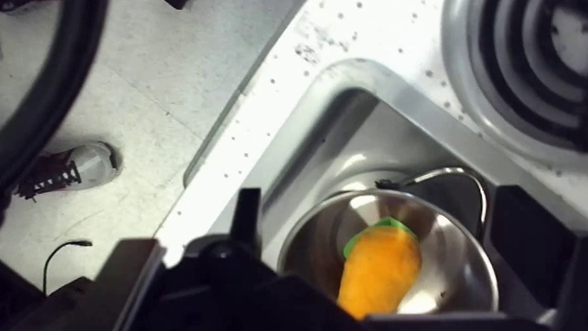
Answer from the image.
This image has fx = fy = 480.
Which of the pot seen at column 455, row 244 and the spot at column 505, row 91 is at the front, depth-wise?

The spot at column 505, row 91 is in front.

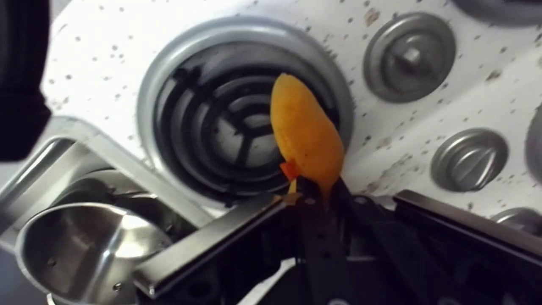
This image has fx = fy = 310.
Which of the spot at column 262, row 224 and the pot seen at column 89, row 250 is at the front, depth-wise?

The spot at column 262, row 224 is in front.

